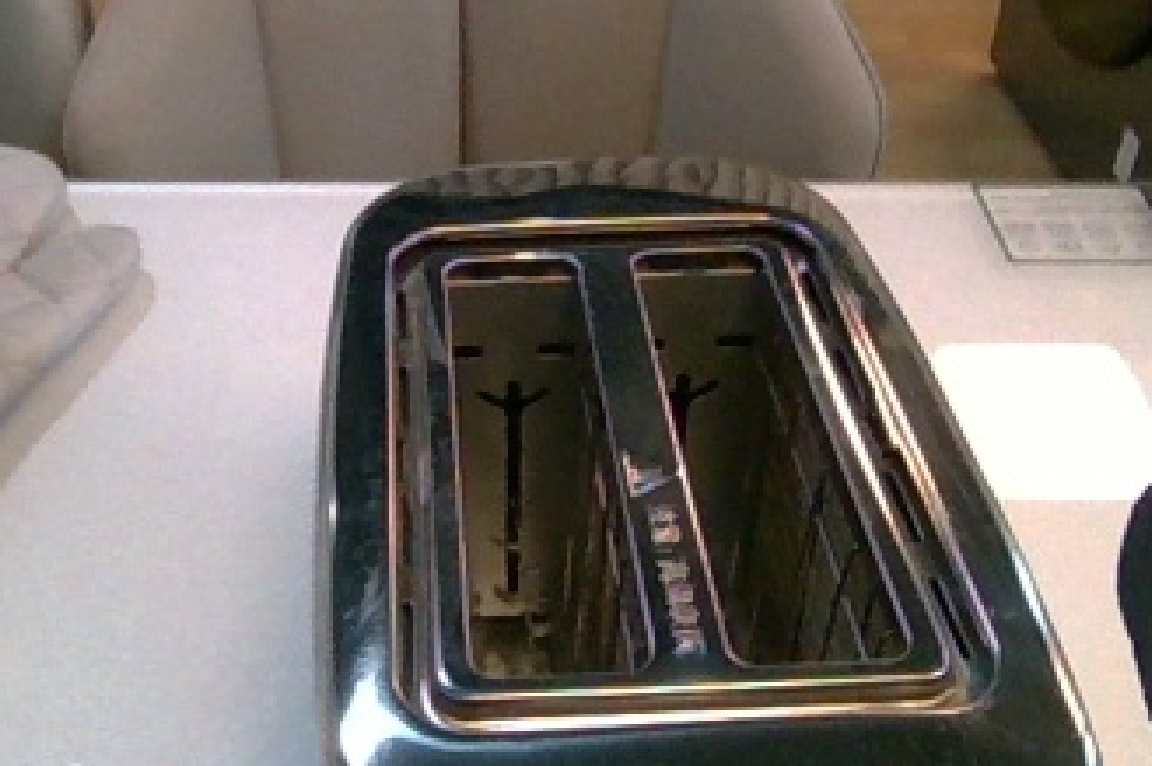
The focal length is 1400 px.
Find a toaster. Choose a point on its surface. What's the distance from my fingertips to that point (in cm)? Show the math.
Where the fingertips would meet: at (540, 520), depth ~ 10.0 cm
Toaster: at (695, 547), depth ~ 30.7 cm
Ahead = object depth - fingertip depth = 30.7 - 10.0 = 20.7 cm
Right of the fingertips ~ 5.0 cm
Down from the fingertips ~ 5.3 cm
Distance = sqrt(ahead**2 + right**2 + down**2) = sqrt(20.7**2 + 5.0**2 + 5.3**2) = 21.9 cm
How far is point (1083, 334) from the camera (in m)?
0.665
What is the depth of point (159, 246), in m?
0.741
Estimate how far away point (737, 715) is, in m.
0.268
